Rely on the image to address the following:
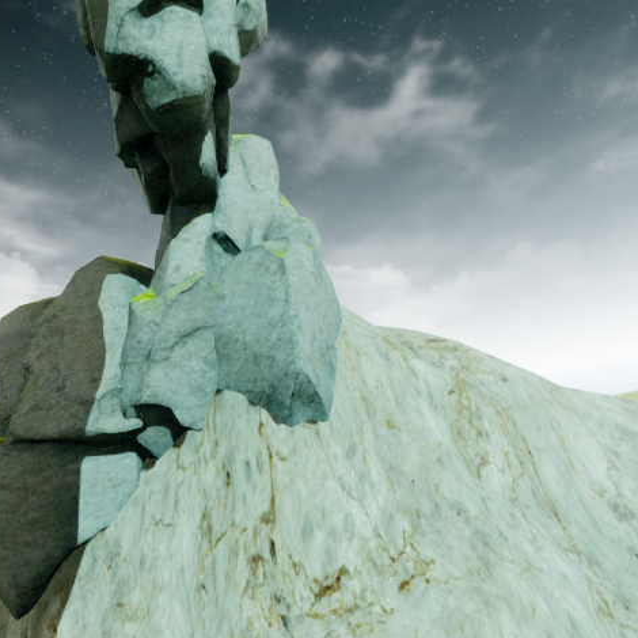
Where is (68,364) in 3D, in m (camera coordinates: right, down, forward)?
(-8.44, 1.52, 14.56)

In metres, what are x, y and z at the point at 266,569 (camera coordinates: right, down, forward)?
(-1.49, 7.06, 12.50)

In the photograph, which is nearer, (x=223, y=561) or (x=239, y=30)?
(x=223, y=561)

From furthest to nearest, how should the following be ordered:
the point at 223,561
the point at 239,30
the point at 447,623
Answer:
the point at 239,30 > the point at 223,561 > the point at 447,623

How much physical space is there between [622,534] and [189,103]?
1920cm

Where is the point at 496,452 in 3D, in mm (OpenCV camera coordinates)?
(5952, 4487, 14882)

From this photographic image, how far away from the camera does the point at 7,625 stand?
44.1ft

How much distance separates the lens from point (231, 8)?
14.0m

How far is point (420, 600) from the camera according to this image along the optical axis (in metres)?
11.8

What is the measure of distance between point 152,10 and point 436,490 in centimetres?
1681

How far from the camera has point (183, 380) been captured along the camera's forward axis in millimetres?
14451

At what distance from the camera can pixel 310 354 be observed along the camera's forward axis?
14.5m

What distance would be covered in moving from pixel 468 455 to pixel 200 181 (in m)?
13.0

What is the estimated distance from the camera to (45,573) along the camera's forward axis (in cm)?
1361

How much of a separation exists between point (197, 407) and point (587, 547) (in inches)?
511

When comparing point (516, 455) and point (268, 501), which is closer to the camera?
point (268, 501)

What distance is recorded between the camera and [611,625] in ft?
39.4

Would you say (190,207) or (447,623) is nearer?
(447,623)

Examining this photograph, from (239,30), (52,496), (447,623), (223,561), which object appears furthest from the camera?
(239,30)

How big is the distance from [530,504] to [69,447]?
49.8 feet

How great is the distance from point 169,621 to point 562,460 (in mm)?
13564

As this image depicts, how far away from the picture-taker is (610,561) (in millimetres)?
13502

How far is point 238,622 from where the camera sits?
466 inches
